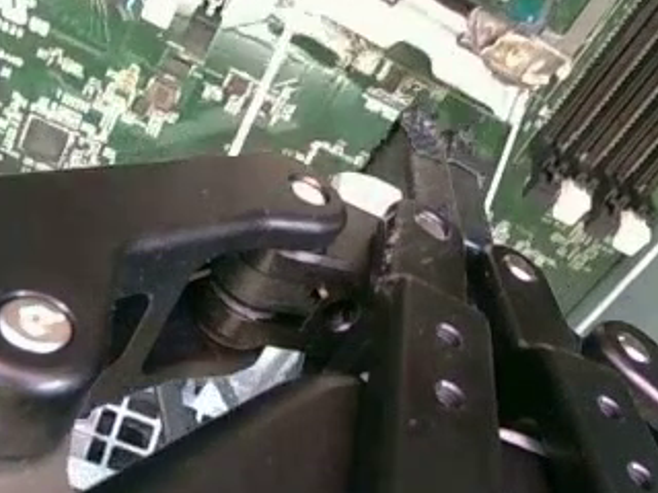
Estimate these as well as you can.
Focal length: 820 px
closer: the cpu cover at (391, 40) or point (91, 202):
point (91, 202)
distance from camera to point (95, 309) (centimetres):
7.6
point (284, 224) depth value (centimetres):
10.8
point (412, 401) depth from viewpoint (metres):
0.078
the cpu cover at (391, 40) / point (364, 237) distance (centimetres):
8.7
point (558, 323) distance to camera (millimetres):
119
